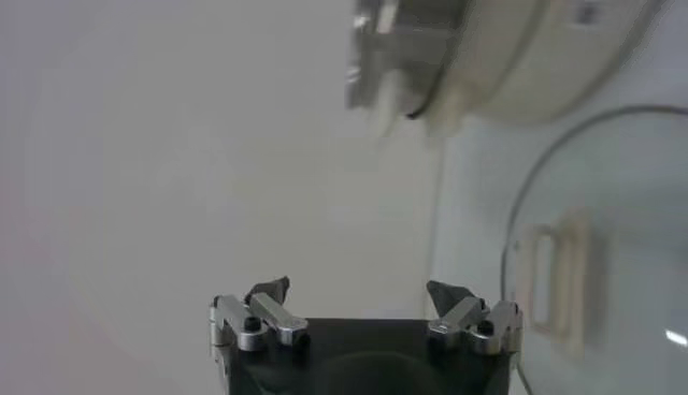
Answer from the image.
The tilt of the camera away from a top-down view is 84°.
